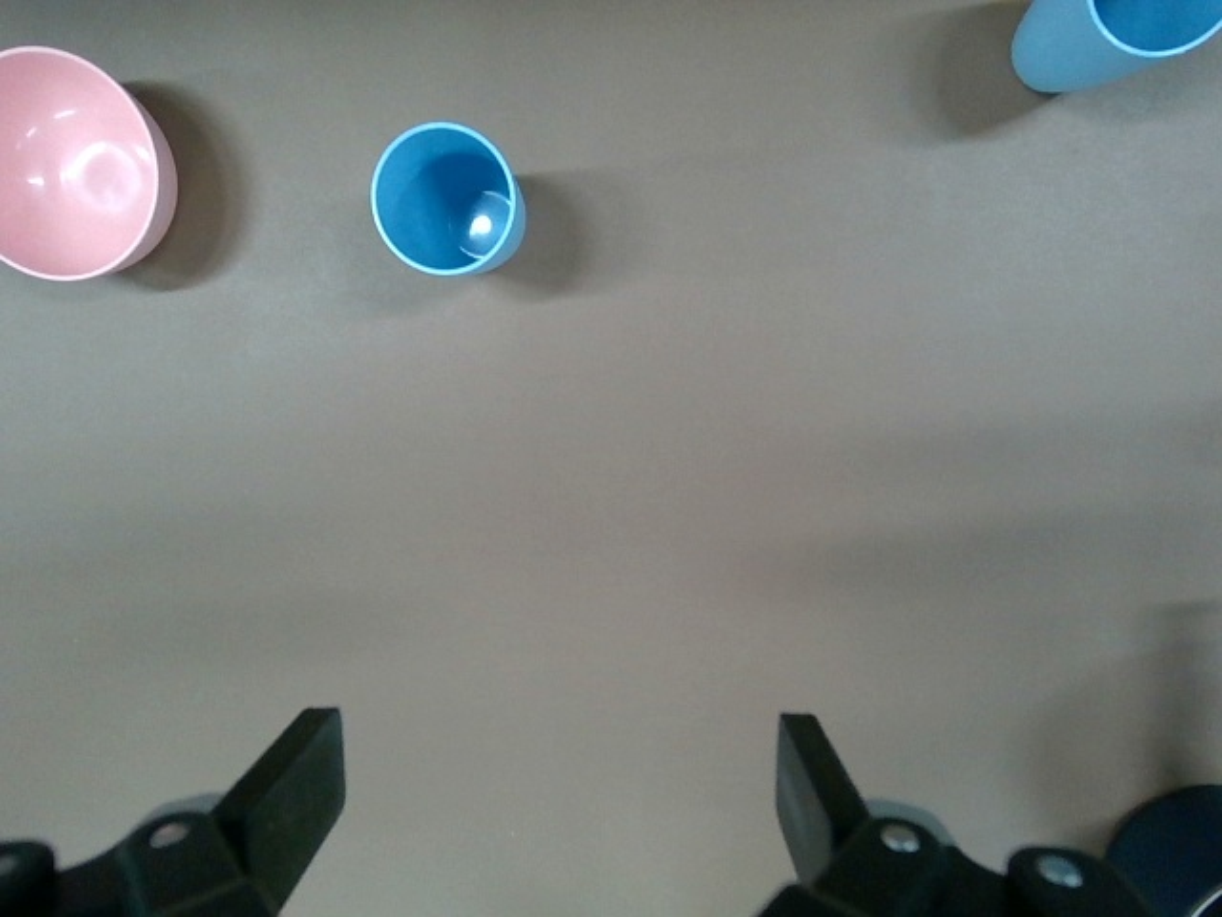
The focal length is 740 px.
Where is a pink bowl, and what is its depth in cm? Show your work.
Pixel: (86, 163)
Edge pixels: (88, 62), (88, 276)
Size in the image = 276 − 62 = 214 px
Actual size ≈ 13.0 cm
Distance = focal length × actual size ÷ size in the image = 740 × 13.0 ÷ 214 = 45.0 cm
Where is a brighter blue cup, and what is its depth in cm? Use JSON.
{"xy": [447, 205], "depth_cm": 47.8}
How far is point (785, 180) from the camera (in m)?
0.48
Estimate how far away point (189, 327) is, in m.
0.52
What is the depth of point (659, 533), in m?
0.54
